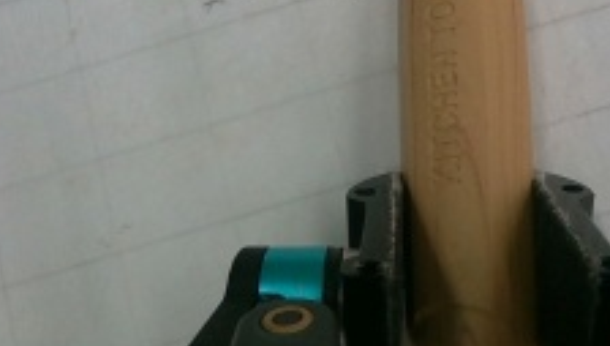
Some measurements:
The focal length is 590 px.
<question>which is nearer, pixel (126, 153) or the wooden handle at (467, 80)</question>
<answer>The wooden handle at (467, 80).</answer>
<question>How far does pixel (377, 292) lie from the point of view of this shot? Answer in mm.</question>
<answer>65 millimeters.</answer>
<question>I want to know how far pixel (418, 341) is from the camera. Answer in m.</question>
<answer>0.082 meters.</answer>
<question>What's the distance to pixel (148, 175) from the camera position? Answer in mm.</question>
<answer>123 millimeters.</answer>
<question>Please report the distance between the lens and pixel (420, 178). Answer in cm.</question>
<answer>8.5 centimeters.</answer>
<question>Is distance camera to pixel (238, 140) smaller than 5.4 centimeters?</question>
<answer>No.</answer>
